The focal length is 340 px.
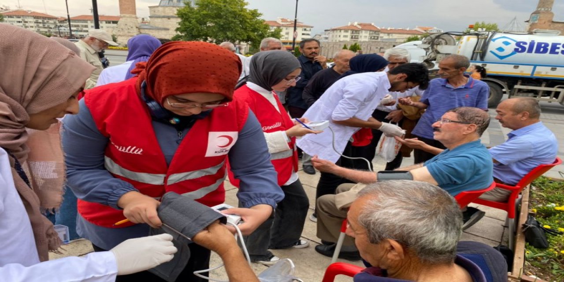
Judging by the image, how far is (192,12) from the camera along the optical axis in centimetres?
4722

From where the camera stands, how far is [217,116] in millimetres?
1358

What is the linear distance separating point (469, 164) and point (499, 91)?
11.3m

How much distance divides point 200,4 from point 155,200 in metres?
50.1

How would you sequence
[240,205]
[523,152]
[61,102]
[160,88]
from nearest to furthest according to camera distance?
[61,102]
[160,88]
[240,205]
[523,152]

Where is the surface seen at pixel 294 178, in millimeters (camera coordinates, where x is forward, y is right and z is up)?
(2656, 98, -293)

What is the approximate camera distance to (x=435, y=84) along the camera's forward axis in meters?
3.97

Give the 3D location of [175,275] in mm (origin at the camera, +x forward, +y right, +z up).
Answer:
(1314, -410, -519)

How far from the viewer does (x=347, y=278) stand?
8.68 feet

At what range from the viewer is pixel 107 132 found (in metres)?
1.24

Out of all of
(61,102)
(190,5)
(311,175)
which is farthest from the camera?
(190,5)

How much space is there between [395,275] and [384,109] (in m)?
3.39

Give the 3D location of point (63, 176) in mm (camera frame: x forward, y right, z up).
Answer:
(1185, -758, -122)

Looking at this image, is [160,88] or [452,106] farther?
[452,106]

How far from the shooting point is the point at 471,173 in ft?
7.48

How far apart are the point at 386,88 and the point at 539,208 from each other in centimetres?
206

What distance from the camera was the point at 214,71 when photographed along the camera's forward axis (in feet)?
3.86

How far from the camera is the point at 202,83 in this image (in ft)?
3.82

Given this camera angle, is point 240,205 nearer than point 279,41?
Yes

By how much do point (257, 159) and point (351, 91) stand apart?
5.72ft

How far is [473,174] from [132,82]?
2167 millimetres

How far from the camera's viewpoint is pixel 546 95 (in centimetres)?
1171

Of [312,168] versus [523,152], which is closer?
[523,152]
